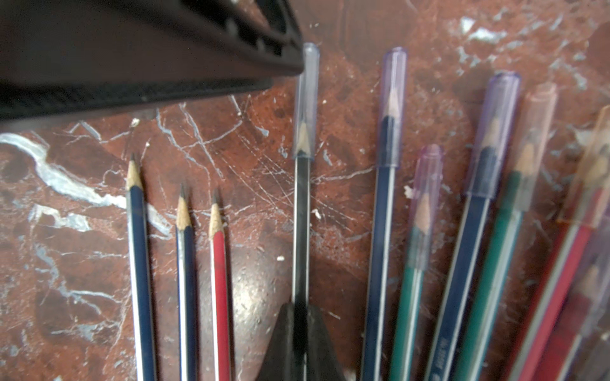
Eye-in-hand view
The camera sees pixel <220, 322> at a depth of 9.6 centimetres.
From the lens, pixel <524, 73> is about 9.0 centimetres away.
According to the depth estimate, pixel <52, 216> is 11.3 centimetres from the camera.
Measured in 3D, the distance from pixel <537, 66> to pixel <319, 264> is 12.1 centimetres.
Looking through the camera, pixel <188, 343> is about 9.8 centimetres away.
